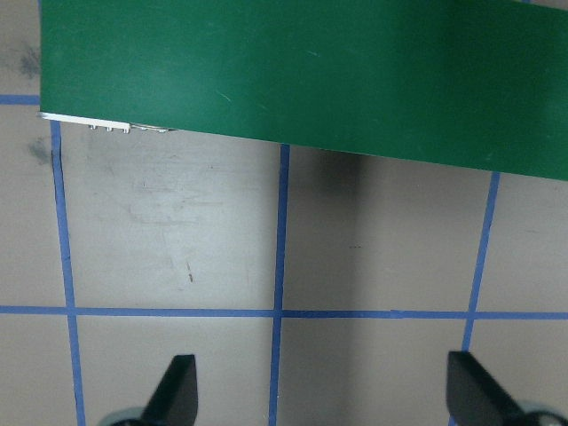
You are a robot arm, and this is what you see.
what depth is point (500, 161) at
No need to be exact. approximately 39 cm
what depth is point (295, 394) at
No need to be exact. approximately 53 cm
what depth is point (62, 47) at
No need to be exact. approximately 34 cm
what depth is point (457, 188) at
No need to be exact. approximately 47 cm
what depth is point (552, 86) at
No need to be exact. approximately 38 cm
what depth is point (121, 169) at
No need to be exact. approximately 45 cm
